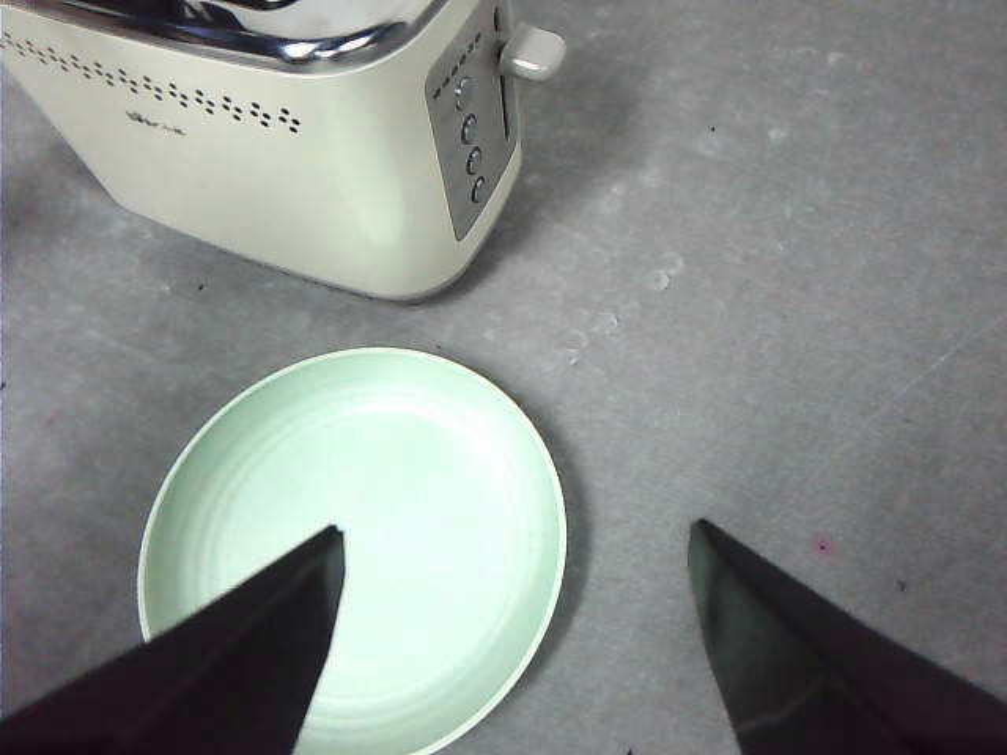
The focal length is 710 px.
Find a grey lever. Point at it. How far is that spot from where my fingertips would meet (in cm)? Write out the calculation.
Where the fingertips would meet: at (521, 545), depth ≈ 12.3 cm
Grey lever: at (532, 54), depth ≈ 33.6 cm
Forward = object depth - fingertip depth = 33.6 - 12.3 = 21.3 cm
Right of the fingertips ≈ 0.7 cm
Down from the fingertips ≈ -18.1 cm
Straight-line distance = √(forward² + right² + down²) = √(21.3² + 0.7² + (-18.1)²) = 28.0 cm
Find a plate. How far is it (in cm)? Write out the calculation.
Location: (394, 447)
Edges: (206, 424), (525, 667)
Size in pixels = √((525 - 206)² + (667 - 424)²) = 401 px
True size ≈ 19.7 cm
Distance from the camera = focal length · true size / size in pixels = 710 · 19.7 / 401 = 34.9 cm
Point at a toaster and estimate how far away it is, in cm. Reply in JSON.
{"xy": [331, 140], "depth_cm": 29.7}
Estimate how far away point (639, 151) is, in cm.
47.0
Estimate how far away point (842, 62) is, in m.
0.499
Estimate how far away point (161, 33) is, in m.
0.276
